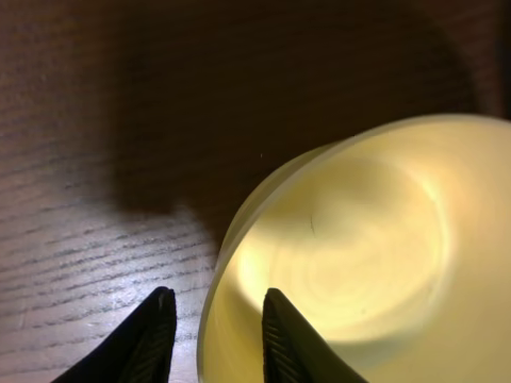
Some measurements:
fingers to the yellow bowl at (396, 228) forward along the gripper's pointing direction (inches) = 1.1
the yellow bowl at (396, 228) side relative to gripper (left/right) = right
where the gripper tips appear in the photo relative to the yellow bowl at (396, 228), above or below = below
